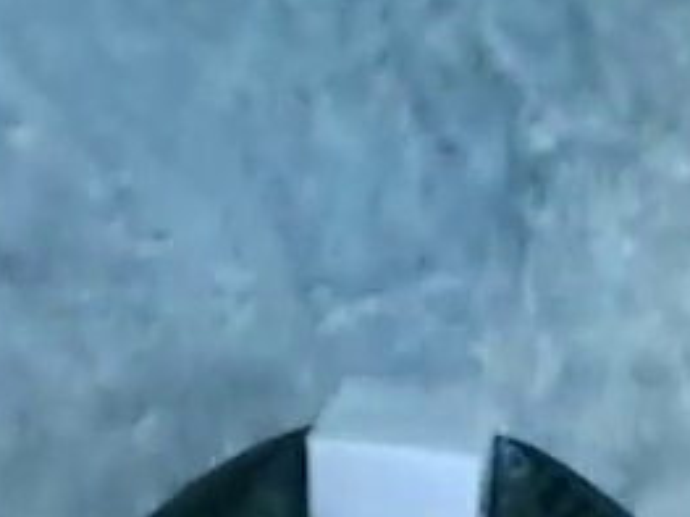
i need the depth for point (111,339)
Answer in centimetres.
14.3 cm
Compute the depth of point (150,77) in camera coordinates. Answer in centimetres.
13.1 cm
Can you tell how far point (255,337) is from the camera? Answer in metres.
0.142 m
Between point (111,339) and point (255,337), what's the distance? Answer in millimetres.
17 mm
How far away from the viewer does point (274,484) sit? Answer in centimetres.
11.8 cm
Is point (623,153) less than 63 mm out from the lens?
no
